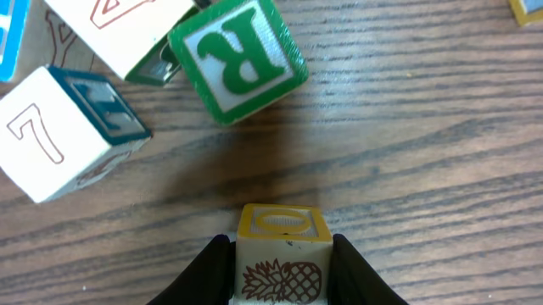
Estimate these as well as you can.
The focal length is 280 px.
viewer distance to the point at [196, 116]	108 millimetres
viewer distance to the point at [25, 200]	115 millimetres
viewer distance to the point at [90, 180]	100 millimetres
